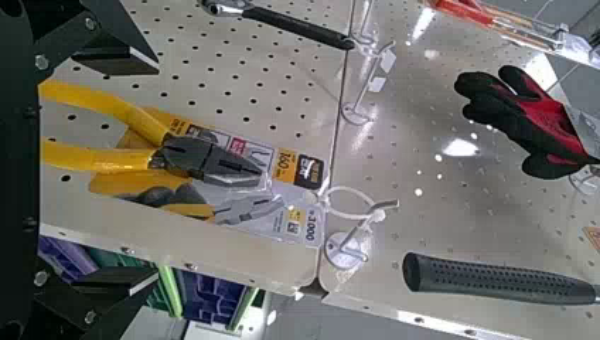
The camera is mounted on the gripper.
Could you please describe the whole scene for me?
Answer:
The view shows a pale pegboard display with tools and a red and black glove on it, including a yellow-handled tool on a packaging card. Dark gripper jaws show at the left edge, and a black textured handle is at the lower right. Some blue, purple and green items can be seen below the board.
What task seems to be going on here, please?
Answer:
A gripper seems to be reaching toward items hung on a pegboard, perhaps to pick one or hang one up.
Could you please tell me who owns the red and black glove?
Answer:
The photo can't show that.
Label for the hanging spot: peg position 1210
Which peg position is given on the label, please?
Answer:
Peg position 1210.
What's the camera's distance to the spot at (x=495, y=276) in millimetres?
Answer:
199
